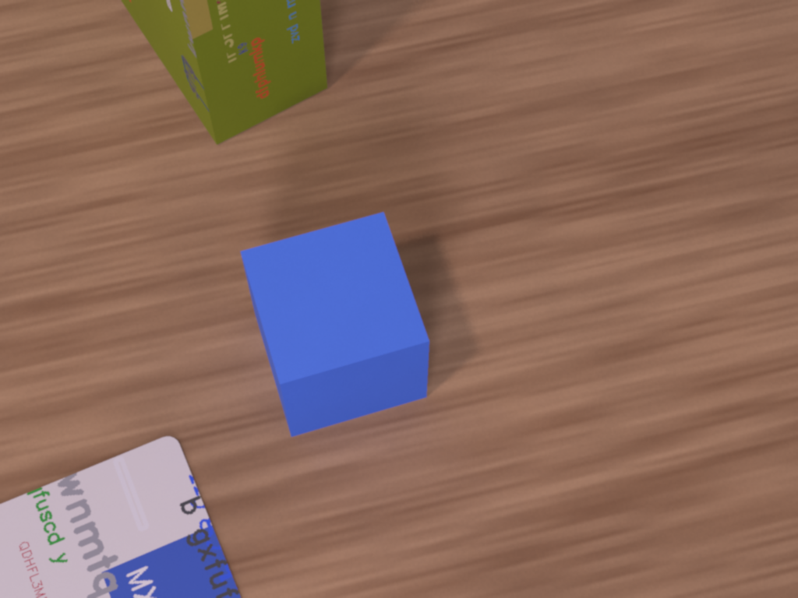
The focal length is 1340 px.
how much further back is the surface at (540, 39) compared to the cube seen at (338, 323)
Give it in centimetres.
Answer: 7.6 cm
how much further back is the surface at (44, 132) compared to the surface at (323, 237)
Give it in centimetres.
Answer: 5.4 cm
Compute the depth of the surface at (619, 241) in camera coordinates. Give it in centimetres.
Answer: 35.2 cm
